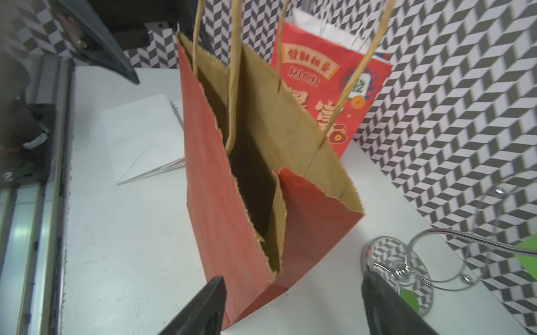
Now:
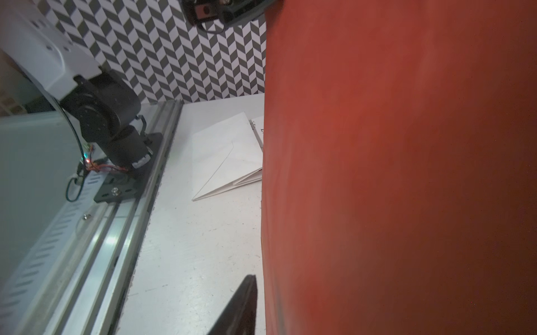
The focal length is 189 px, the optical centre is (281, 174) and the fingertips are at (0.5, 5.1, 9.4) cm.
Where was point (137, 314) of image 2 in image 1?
[79, 281]
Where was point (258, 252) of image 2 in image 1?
[191, 225]
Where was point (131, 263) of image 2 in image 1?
[56, 246]
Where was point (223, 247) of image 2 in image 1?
[157, 222]
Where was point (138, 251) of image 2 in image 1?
[61, 234]
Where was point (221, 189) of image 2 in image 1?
[148, 173]
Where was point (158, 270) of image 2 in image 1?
[93, 246]
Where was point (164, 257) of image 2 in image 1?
[97, 235]
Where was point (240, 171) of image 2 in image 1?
[167, 157]
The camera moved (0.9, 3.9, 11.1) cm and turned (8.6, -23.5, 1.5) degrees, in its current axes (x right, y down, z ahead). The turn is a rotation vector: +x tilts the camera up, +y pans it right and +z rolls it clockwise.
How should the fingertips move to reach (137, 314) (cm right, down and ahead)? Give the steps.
In image 1: (79, 281)
Lens distortion: small
With the camera's turn undone = (79, 281) rotated by (-8.6, 23.5, -1.5) degrees = (192, 289)
Disparity in x = 192 - 137 = 55 px
Pixels from centre = 192 - 281 = -89 px
Depth = (focal length · move right - pixels from centre · move ahead) / disparity = (189 · 0.9 - (-89) · 11.1) / 55 = (170.1 - (-987.9)) / 55 = 1158 / 55 = 21.1 cm
Right of the camera ≈ -16.4 cm
Down from the camera ≈ 14.6 cm
From the fingertips = (right, down, depth) - fingertips = (-16.4, 14.6, 21.1) - (0.5, 5.1, 9.4) = (-16.9, 9.5, 11.7) cm
Is that point where the fingertips would close? no
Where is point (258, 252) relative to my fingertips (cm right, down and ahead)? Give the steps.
In image 1: (191, 225)
Lens distortion: small, but non-square pixels can throw off triangulation
Depth ≈ 24.8 cm
Right of the camera ≈ -3.0 cm
Down from the camera ≈ 9.6 cm
From the fingertips = (right, down, depth) - fingertips = (-3.0, 9.6, 24.8) - (0.5, 5.1, 9.4) = (-3.5, 4.5, 15.4) cm
Is that point where the fingertips would close? no
